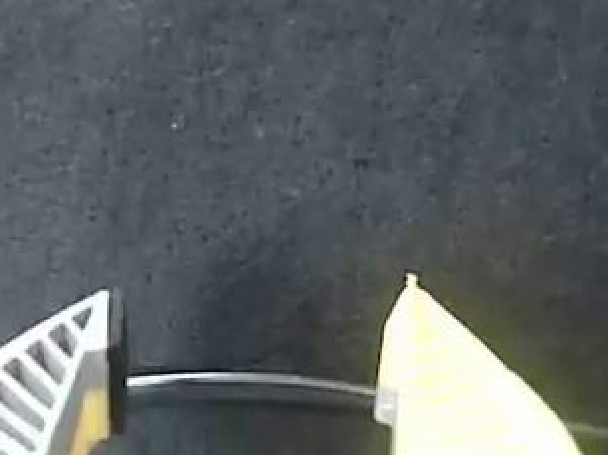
What's the camera depth reading for the surface at (563, 70) in cm? Format: JSON
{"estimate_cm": 13.7}

Let me check the distance from the surface at (420, 76) to the surface at (581, 260). I need it in cm. Format: JSON
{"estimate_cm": 3.5}

How much distance separates the camera from the surface at (385, 151) in cm? Format: JSON
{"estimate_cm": 13.9}

From this vantage point, how far off is the surface at (420, 76) in cm? Format: JSON
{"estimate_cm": 13.8}

Is the surface at (183, 62) nearer than 9 cm to the camera or not? Format: JSON
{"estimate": false}

Length of the straight line joining the surface at (563, 70) and the surface at (385, 151) in cm? Format: JSON
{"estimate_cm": 2.7}

Work out how far the surface at (581, 260) is from the camera's viewpoint. I need it in cm. Format: JSON
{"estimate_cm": 13.7}

depth of the surface at (583, 4)
I need it in cm. Format: JSON
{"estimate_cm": 13.7}

